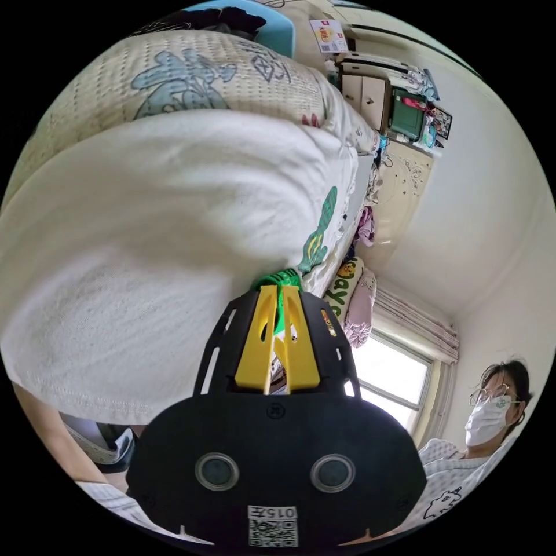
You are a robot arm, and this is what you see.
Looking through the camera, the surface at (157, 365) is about 10cm away.
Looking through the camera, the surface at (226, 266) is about 14cm away.
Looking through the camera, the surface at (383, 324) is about 193cm away.
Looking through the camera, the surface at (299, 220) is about 23cm away.
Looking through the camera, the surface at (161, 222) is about 7cm away.
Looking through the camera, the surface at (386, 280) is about 236cm away.
